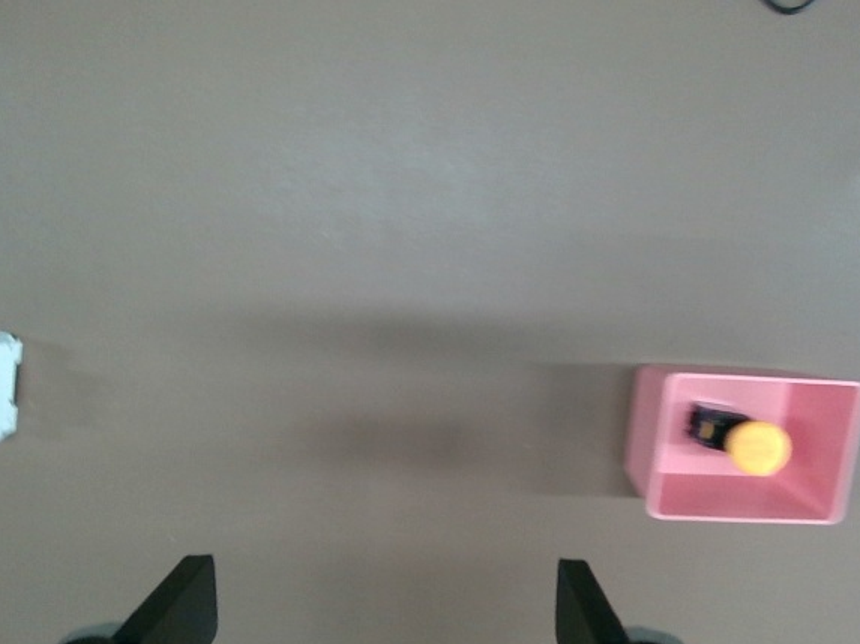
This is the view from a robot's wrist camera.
If one arm comes in from the left edge of the photo and another from the right, which arm is nearer to the yellow button @ (x=758, y=446), left or right?
a) right
b) left
a
If you push the pink bin @ (x=688, y=481) toward the centre of the photo, on which side of it are you, left or right?
a) left
b) right
b
In photo terms, if a rope tied to the pink bin @ (x=688, y=481) is pulled rightwards, does the pink bin @ (x=688, y=481) move away from the centre or toward the centre?
a) away from the centre
b) toward the centre
a
